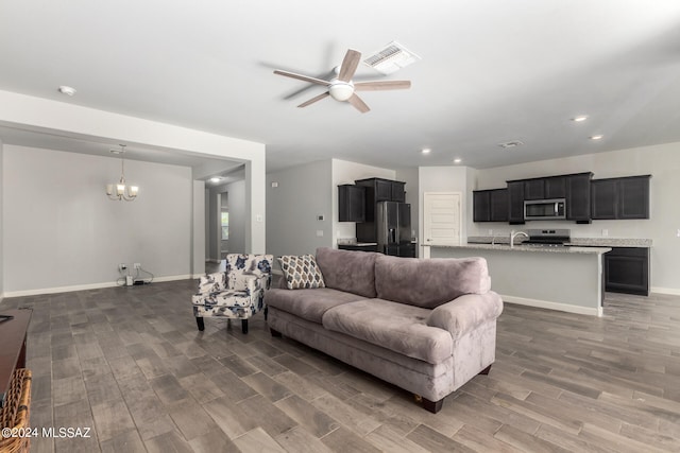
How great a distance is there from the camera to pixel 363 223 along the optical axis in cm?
714

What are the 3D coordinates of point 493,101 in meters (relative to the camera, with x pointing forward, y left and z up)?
(3.66, -1.75, 1.43)

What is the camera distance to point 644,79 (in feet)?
10.0

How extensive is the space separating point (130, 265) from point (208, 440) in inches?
233

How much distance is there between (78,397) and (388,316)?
2.33 m

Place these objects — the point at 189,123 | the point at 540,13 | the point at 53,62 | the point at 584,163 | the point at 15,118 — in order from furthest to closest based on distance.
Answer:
1. the point at 584,163
2. the point at 189,123
3. the point at 15,118
4. the point at 53,62
5. the point at 540,13

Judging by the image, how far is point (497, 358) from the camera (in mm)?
2943

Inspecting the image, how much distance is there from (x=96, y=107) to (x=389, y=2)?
364 centimetres

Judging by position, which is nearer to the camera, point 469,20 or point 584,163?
point 469,20

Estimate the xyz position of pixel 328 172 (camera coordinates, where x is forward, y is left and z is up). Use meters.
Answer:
(6.72, 0.23, 1.13)

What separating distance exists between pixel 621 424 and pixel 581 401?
0.85 feet

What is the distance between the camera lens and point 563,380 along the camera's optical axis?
8.25 feet

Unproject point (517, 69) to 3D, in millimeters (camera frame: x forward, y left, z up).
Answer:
(2912, -1611, 1423)

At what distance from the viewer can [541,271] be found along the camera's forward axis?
183 inches

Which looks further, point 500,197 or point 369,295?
point 500,197

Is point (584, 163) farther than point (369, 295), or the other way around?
point (584, 163)

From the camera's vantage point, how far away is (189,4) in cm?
205

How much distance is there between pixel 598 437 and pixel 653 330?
2.76 meters

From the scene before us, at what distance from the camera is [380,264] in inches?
130

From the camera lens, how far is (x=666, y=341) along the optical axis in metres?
3.31

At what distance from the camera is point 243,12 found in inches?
83.7

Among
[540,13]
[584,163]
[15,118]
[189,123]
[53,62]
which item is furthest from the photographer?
[584,163]

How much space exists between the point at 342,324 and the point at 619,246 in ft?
19.2
